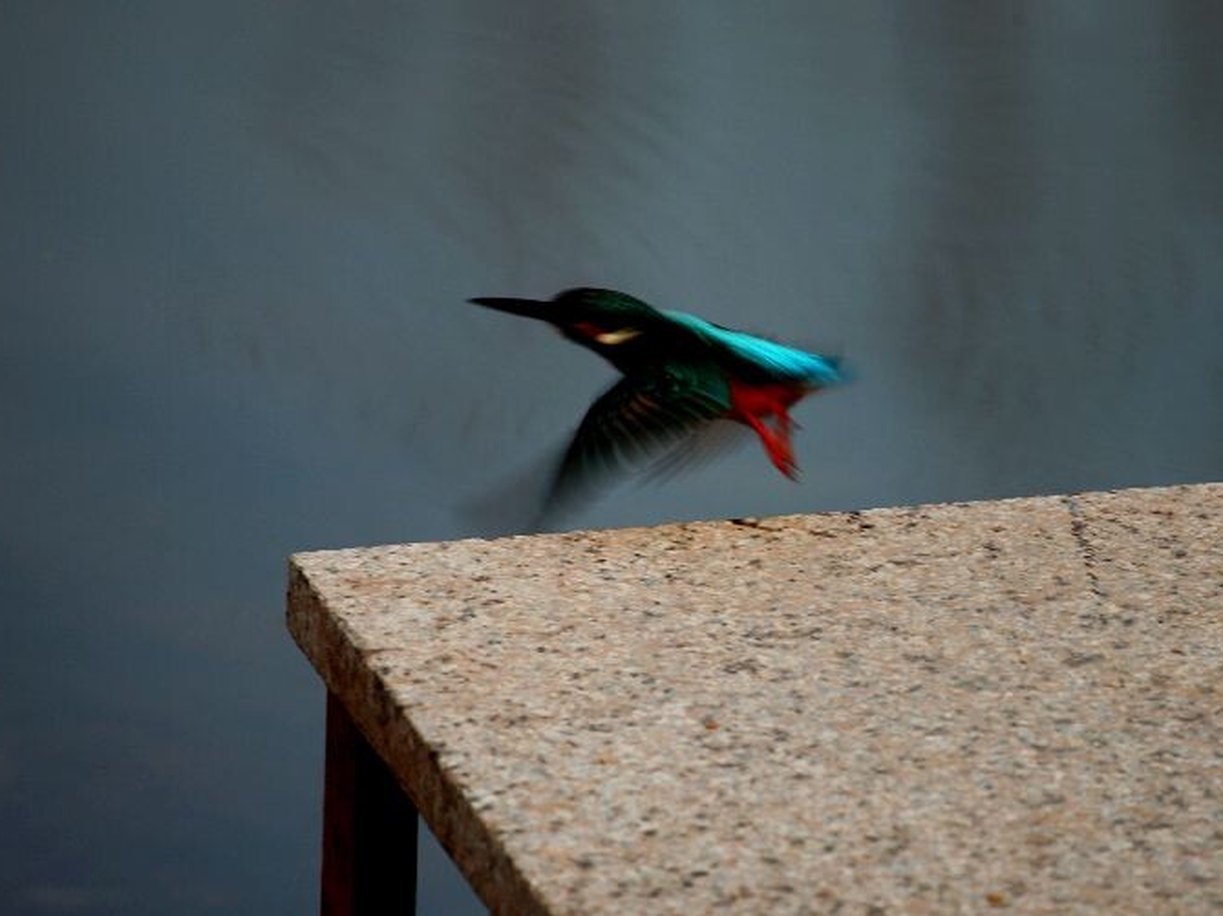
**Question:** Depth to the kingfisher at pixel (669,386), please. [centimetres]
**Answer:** Around 122.1 cm

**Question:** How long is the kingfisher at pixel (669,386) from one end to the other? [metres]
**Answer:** Around 0.160 m

